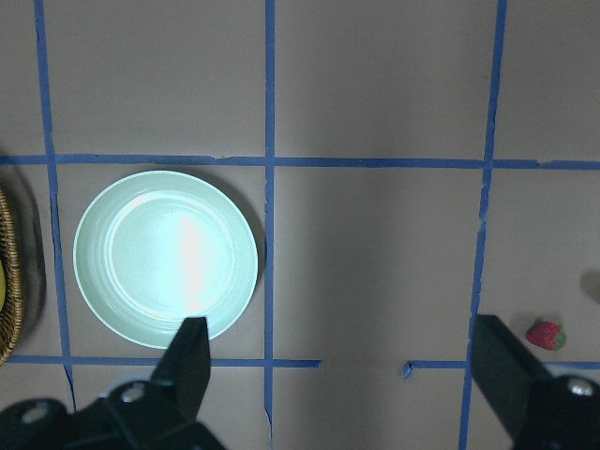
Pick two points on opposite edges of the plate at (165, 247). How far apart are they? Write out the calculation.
Physical size ≈ 19.9 cm
Opposite edges: (75, 276), (254, 239)
Apparent size = √((254 − 75)² + (276 − 239)²) = 183 px
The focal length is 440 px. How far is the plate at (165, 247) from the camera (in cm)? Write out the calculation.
Distance from the camera = focal length × physical size / apparent size = 440 × 19.9 / 183 = 47.8 cm
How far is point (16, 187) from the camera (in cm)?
48.0
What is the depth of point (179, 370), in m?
0.113
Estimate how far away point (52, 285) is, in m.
0.499
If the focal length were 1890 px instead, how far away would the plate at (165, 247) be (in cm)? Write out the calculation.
Distance from the camera = focal length × physical size / apparent size = 1890 × 19.9 / 183 = 205.5 cm
